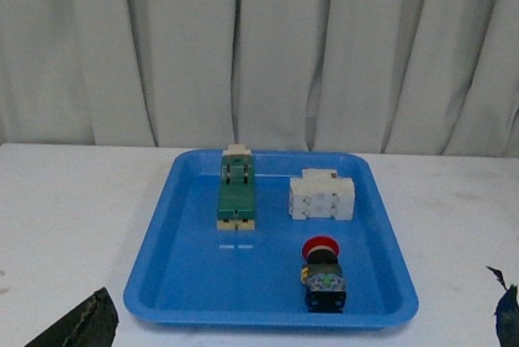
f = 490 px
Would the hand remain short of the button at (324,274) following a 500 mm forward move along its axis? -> no
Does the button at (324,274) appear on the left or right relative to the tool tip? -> right
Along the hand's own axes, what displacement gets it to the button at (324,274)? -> right by 50 mm / down by 224 mm / forward by 281 mm
